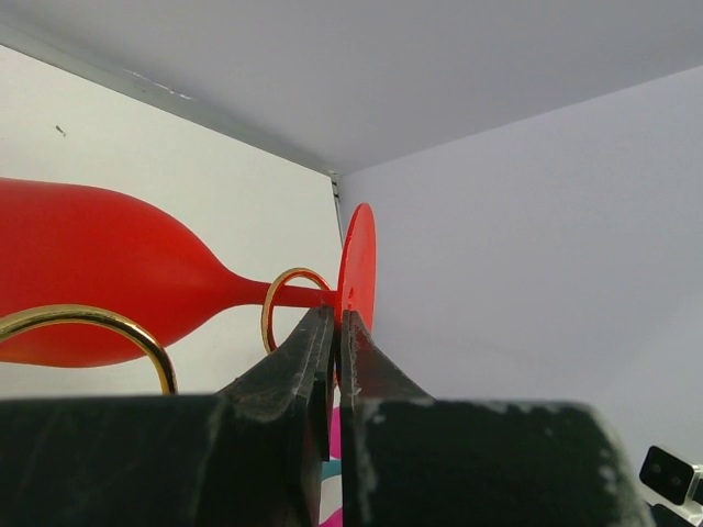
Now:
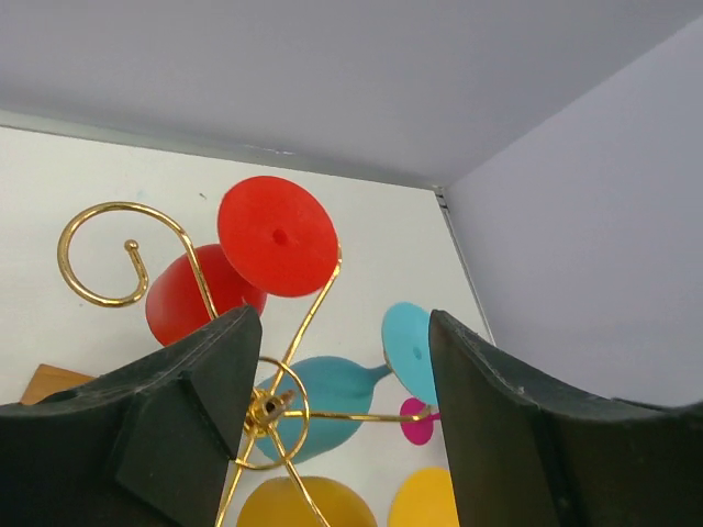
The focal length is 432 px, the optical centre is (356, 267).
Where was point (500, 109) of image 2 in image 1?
[422, 117]
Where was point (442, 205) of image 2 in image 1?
[334, 194]
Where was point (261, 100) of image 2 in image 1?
[174, 25]
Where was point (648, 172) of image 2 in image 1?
[529, 217]
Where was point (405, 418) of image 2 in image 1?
hidden
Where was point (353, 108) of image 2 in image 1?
[282, 71]
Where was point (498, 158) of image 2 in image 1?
[400, 161]
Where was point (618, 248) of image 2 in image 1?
[489, 278]
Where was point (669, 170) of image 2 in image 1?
[546, 220]
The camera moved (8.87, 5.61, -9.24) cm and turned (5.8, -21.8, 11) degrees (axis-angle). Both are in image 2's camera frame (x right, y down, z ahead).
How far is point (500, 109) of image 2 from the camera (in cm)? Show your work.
Match in image 1: (422, 117)
Lens distortion: small
Without the rotation = (422, 117) rotated by (-5.8, 21.8, -11) degrees = (573, 121)
Shift in x = 573 − 500 = 73 px
Pixels from centre = 573 − 356 = 217 px
Depth = (focal length × move right − pixels from centre × move ahead) ÷ shift = (432 × 8.87 − 217 × (-9.24)) ÷ 73 = (3831.84 − (-2005.08)) ÷ 73 = 5836.92 ÷ 73 = 80.0 cm
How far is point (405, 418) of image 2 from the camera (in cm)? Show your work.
Match in image 1: hidden, so can't triangulate
Depth by eye ≈ 68.2 cm
